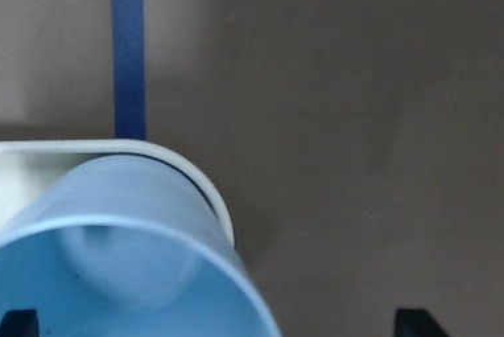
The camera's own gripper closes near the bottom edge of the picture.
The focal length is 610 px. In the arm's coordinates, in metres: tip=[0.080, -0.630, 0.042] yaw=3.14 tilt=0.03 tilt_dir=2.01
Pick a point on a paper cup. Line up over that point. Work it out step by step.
Paper cup: at (158, 329)
Where the gripper would land: (216, 291)
Error right in the picture ~ -0.017 m
Error up in the picture ~ -0.017 m
Picture right, in the arm's axes = (cos(yaw), sin(yaw)) = (cos(3.14), sin(3.14)) = (-1.000, 0.002)
Picture up, in the arm's axes = (-sin(yaw), cos(yaw)) = (-0.002, -1.000)
Move = error right * picture right + error up * picture up = -0.017 * (-1.000, 0.002) + (-0.017) * (-0.002, -1.000) = (0.017, 0.017) m
Target = tip + move = (0.080, -0.630) + (0.017, 0.017) = (0.097, -0.613) m
Distance to move = sqrt(0.017**2 + 0.017**2) = 0.024 m
Lined up to begin with (within 0.02 m)? 0.024 >= 0.02, so no
